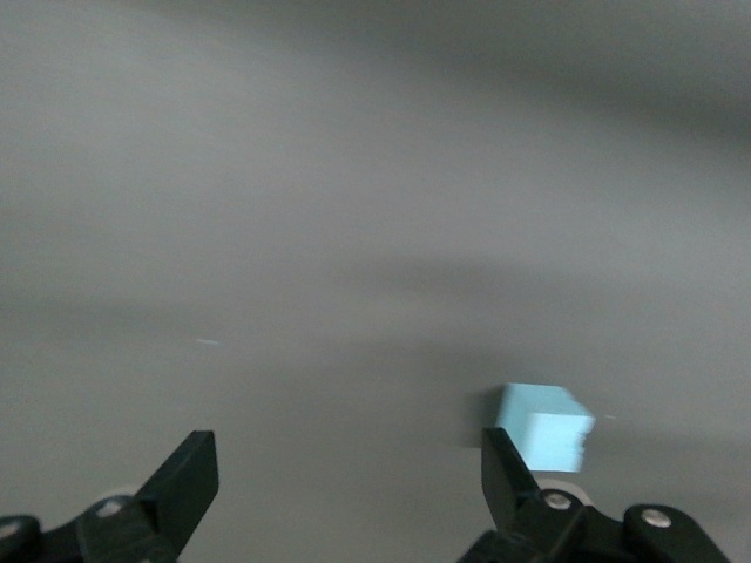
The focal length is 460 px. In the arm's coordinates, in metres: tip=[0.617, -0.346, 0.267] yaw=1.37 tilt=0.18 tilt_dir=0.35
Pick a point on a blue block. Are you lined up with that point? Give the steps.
Blue block: pixel (543, 419)
Spot straight below the gripper: (340, 285)
Error right in the image ~ 0.182 m
Error up in the image ~ -0.124 m
Image right, in the arm's axes = (cos(yaw), sin(yaw)) = (cos(1.37), sin(1.37)) = (0.199, 0.980)
Image up, in the arm's axes = (-sin(yaw), cos(yaw)) = (-0.980, 0.199)
Move = error right * image right + error up * image up = 0.182 * (0.199, 0.980) + (-0.124) * (-0.980, 0.199) = (0.158, 0.154) m
New position = tip + move = (0.617, -0.346) + (0.158, 0.154) = (0.775, -0.192) m
Distance to move = sqrt(0.158**2 + 0.154**2) = 0.221 m
Lined up (within 0.02 m)? 0.221 >= 0.02, so no
